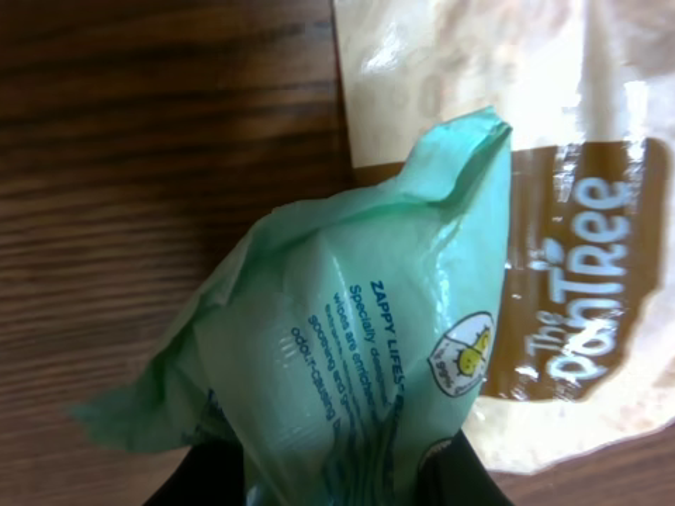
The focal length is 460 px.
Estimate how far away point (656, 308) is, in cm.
15.2
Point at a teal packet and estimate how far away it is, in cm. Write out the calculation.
Location: (319, 364)
Opposite edges: (249, 232), (456, 431)
Apparent size = √((456 − 249)² + (431 − 232)²) = 287 px
True size ≈ 4.7 cm
Depth = focal length × true size ÷ apparent size = 460 × 4.7 ÷ 287 = 7.5 cm
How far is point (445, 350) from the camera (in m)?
0.072
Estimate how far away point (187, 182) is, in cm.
11.5
